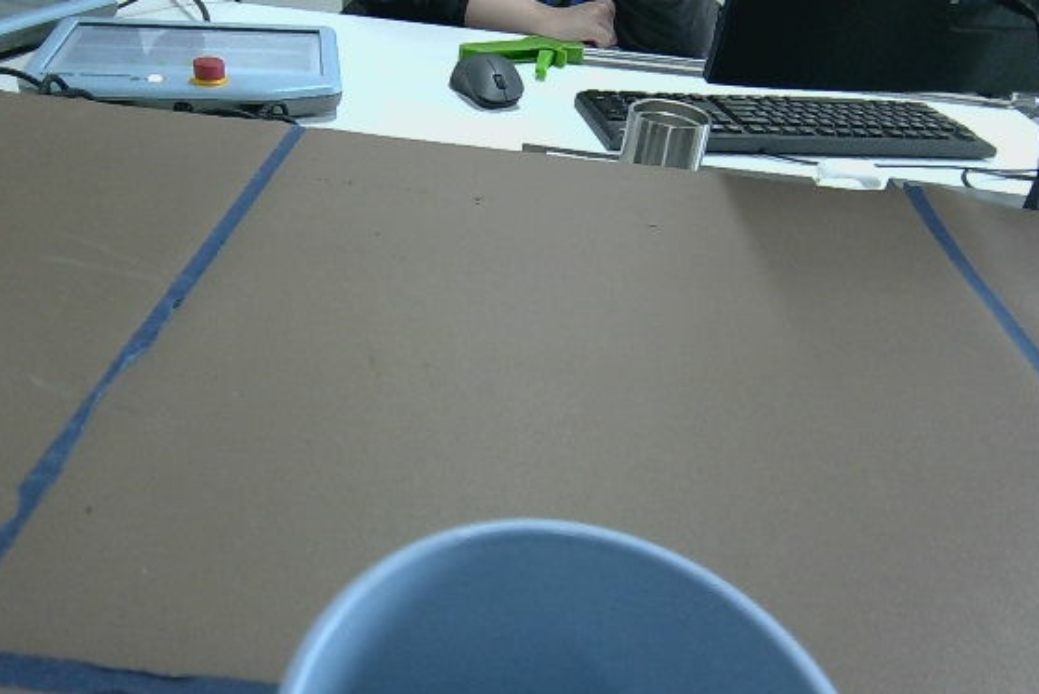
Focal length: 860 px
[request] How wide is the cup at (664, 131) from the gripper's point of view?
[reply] About 5.4 centimetres.
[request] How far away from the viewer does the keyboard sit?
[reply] About 90.6 centimetres.
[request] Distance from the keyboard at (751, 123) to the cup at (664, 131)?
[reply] About 36.7 centimetres.
